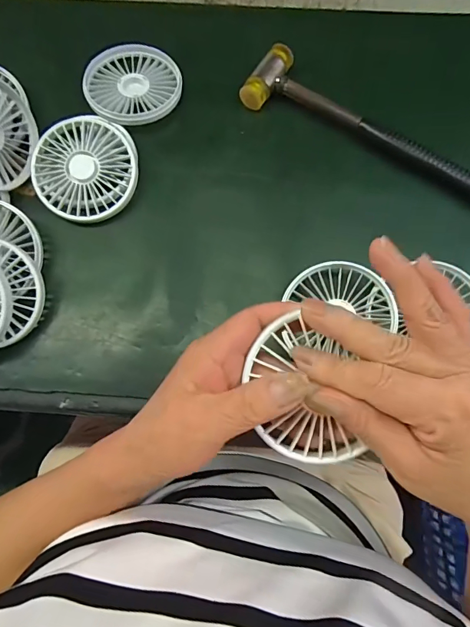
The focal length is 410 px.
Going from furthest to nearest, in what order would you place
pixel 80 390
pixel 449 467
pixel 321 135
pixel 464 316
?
pixel 321 135
pixel 80 390
pixel 464 316
pixel 449 467

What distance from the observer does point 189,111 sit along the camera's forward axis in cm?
38.4

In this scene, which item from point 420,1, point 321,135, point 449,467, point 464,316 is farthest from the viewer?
point 420,1

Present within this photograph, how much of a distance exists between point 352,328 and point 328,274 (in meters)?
0.143

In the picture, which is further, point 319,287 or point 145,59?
point 145,59

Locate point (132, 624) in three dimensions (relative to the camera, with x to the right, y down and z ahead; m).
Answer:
(-0.046, 0.139, 0.183)

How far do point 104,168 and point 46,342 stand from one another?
156 mm

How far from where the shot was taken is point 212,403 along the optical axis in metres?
0.210

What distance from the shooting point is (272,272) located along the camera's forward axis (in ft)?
1.152

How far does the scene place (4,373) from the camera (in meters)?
0.335

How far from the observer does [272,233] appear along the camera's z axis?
0.357 metres

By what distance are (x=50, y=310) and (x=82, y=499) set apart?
167 mm

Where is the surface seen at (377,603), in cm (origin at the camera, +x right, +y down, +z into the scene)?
(7.2, 14.7, 20.7)

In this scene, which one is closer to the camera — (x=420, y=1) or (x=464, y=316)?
(x=464, y=316)

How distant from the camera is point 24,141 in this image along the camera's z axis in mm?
379

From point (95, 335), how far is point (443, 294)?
10.13 inches

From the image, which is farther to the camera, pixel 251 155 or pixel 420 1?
pixel 420 1

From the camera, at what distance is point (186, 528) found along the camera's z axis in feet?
0.783

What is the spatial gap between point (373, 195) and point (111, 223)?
0.228 m

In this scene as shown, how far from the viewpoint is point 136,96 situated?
1.254 ft

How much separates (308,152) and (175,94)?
0.133m

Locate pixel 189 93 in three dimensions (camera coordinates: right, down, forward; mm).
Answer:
(-43, -207, 386)

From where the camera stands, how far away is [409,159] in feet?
1.155
